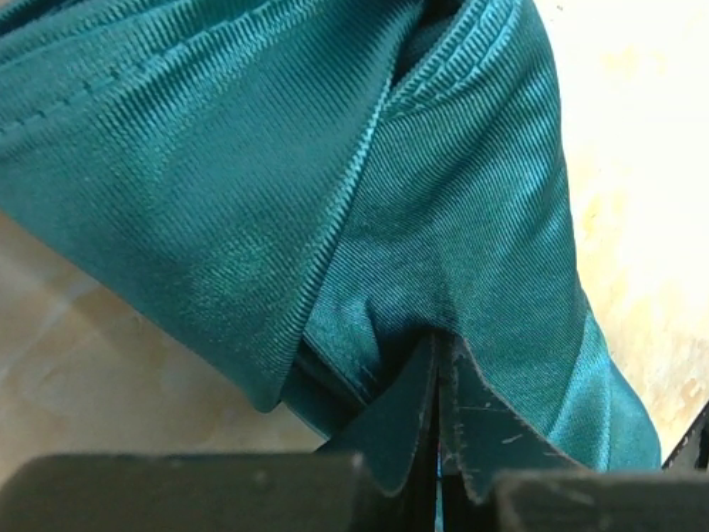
Input: Where along the depth axis is the point at (x=350, y=179), counting from the camera? Tell me briefly.
Output: About 10.2 centimeters.
Input: Give the range difference of the point at (x=640, y=93) relative to the point at (x=385, y=302). Answer in a sentence.
Output: The gap is 7.3 centimeters.
Input: What's the distance from my viewpoint to the point at (x=341, y=371)? Answer in a sentence.
Output: The camera is 12.2 centimeters from the point at (x=341, y=371).
Input: Depth of the point at (x=29, y=64) from the viewer? Answer in a sentence.
Output: Its depth is about 7.8 centimeters.
